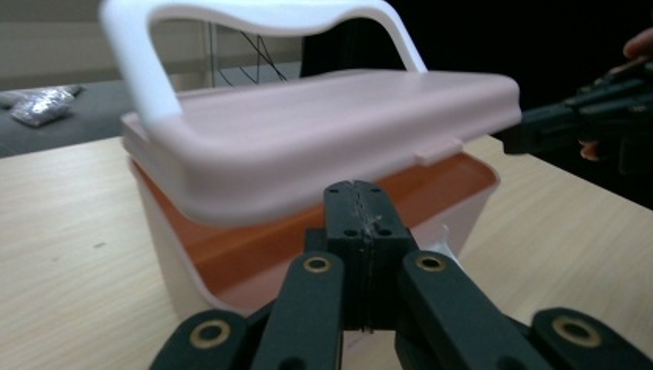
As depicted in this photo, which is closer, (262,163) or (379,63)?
(262,163)

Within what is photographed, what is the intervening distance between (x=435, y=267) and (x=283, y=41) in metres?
1.842

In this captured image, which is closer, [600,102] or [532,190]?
[600,102]

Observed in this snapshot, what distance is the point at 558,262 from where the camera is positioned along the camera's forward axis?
0.363 metres

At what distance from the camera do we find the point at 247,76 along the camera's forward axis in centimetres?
191.5

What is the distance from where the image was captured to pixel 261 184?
0.331 feet

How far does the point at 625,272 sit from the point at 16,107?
234.7 centimetres

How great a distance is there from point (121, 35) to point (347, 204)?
0.126 metres

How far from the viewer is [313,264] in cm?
7.2

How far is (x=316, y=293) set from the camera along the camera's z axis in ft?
0.202

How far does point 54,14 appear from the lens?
3.844 feet

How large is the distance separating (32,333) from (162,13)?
240mm

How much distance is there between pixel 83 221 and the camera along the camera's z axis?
12.95 inches

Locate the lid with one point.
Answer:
(322, 145)

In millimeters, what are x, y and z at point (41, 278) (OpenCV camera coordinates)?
(-231, 76, 273)

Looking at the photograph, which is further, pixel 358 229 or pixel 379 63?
pixel 379 63

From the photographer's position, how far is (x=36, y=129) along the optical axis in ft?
5.274

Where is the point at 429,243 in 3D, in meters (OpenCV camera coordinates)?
(0.058, 0.033, 0.192)
